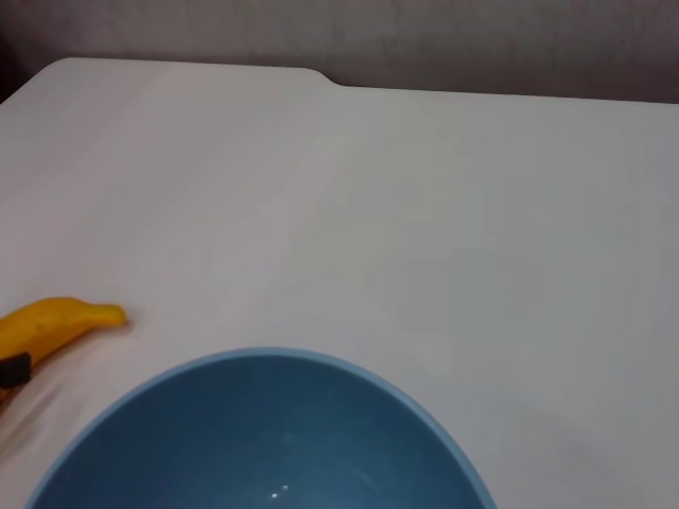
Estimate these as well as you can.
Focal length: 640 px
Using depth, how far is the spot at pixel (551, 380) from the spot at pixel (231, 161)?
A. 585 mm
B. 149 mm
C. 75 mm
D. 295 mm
D
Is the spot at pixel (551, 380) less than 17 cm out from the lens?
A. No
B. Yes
A
